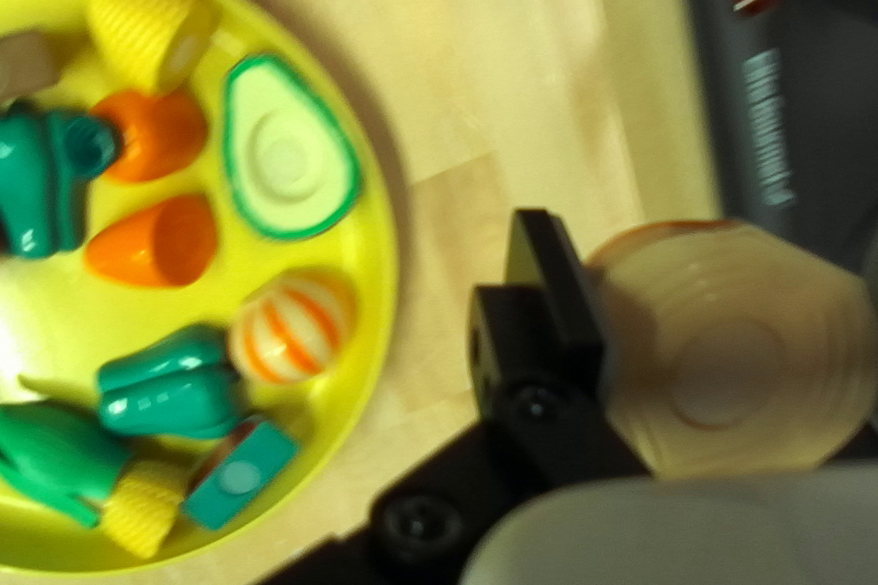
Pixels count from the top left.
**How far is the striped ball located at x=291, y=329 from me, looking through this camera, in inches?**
Its depth is about 13.9 in.

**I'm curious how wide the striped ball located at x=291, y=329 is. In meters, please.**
roughly 0.048 m

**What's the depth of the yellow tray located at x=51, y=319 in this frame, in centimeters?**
I'd estimate 37.1 cm.

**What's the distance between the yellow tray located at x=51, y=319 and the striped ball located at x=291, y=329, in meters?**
Around 0.101 m.

